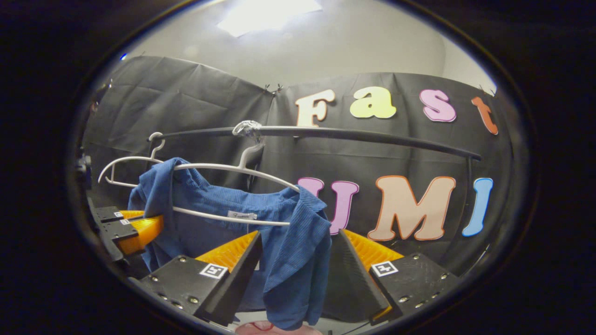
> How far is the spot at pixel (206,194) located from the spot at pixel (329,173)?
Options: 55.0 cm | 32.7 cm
55.0 cm
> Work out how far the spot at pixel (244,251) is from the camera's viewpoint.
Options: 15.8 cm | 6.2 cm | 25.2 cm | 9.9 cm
9.9 cm
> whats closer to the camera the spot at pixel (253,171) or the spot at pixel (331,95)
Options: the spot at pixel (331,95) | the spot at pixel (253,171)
the spot at pixel (253,171)
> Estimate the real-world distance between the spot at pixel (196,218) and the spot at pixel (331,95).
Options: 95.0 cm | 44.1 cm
95.0 cm
